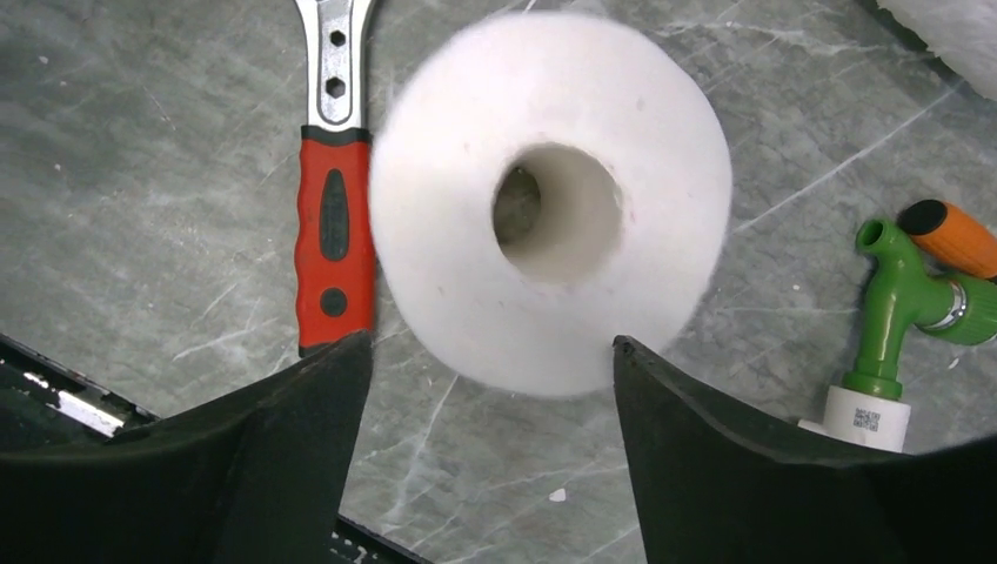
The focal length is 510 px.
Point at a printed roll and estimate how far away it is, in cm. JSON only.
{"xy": [551, 100], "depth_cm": 13.9}
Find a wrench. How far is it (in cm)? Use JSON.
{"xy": [334, 247], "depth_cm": 23.4}
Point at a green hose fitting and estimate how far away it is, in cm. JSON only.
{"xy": [947, 304], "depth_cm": 27.4}
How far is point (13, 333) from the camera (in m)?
0.235
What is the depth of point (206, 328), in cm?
24.7
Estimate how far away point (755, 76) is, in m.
0.265
